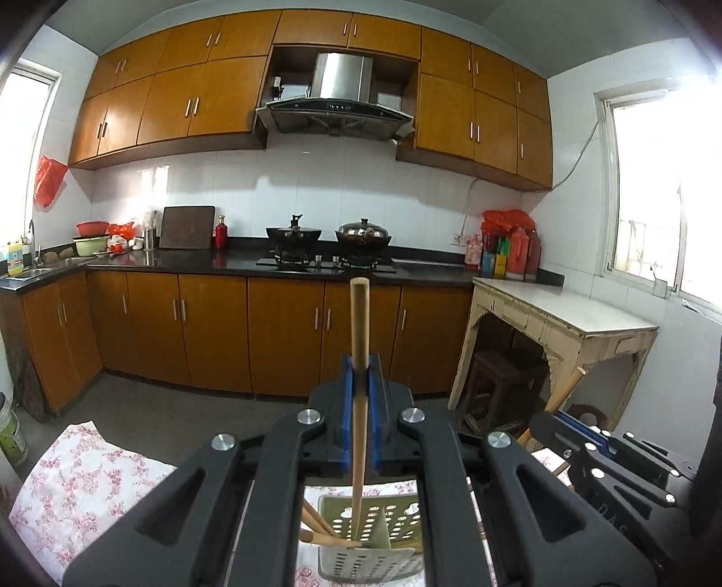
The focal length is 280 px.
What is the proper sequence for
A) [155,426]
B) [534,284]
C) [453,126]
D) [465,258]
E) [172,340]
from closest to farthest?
[155,426]
[172,340]
[453,126]
[534,284]
[465,258]

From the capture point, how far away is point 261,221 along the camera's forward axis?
1.725 m

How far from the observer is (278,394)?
145.1 centimetres

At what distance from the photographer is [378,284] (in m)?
1.363

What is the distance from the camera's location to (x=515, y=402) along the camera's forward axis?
1.420 metres

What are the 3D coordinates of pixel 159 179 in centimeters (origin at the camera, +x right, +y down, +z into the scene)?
(-148.7, -85.0, 151.7)

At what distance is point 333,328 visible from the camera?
1.386 metres

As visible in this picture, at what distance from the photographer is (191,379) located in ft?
4.399

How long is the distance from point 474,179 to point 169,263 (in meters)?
2.130

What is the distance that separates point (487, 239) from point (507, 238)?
0.542ft

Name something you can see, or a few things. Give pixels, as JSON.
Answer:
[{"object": "wooden stick", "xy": [360, 343]}]

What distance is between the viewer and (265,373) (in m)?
1.399

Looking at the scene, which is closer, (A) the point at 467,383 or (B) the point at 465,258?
(A) the point at 467,383

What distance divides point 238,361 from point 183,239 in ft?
3.097

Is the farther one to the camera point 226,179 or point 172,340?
point 226,179

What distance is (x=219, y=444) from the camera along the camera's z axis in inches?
2.38

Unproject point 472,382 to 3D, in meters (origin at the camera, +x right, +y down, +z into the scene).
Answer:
(0.589, 0.463, 1.323)

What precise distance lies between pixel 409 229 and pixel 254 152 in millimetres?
1208
